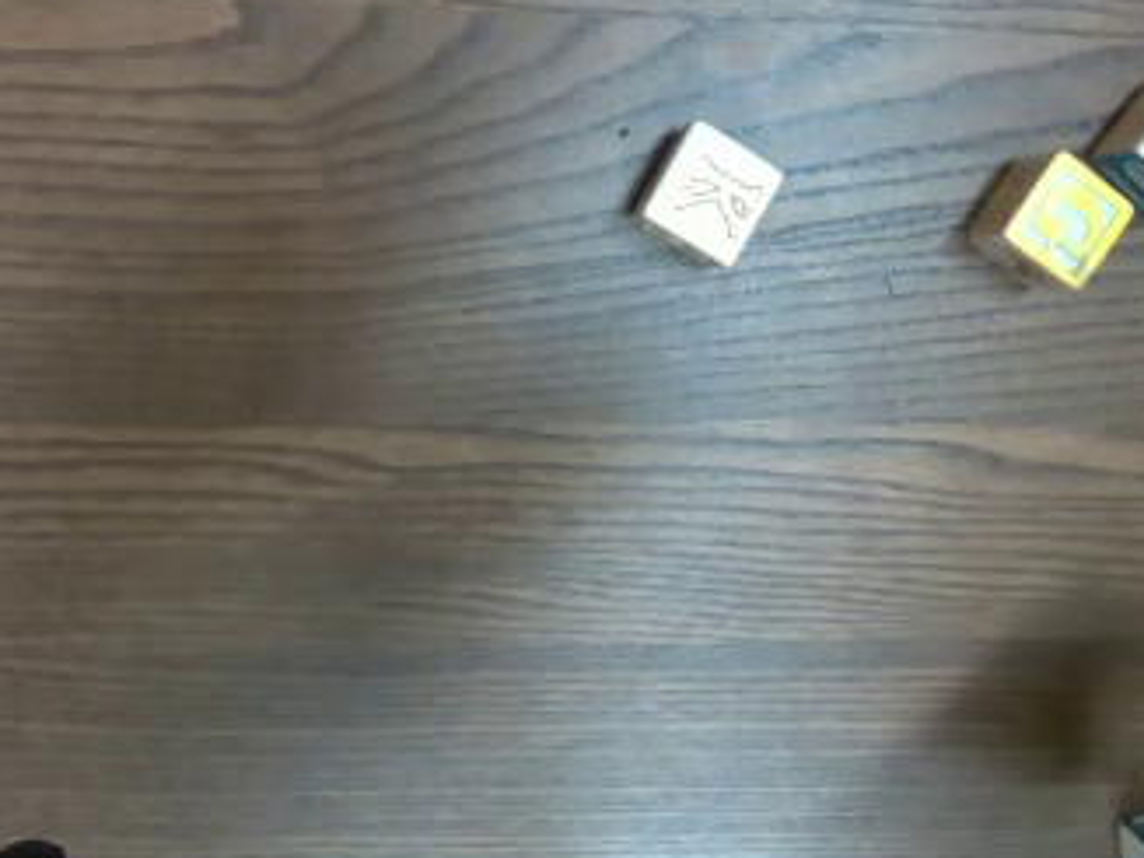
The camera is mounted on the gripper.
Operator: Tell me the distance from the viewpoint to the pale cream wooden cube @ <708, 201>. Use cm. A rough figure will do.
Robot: I'd say 31 centimetres.
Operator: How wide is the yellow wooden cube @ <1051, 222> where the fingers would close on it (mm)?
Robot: Something like 37 millimetres.
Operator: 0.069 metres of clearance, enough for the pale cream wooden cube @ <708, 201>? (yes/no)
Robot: yes
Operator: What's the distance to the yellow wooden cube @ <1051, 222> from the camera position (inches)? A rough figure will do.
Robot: About 13 inches.
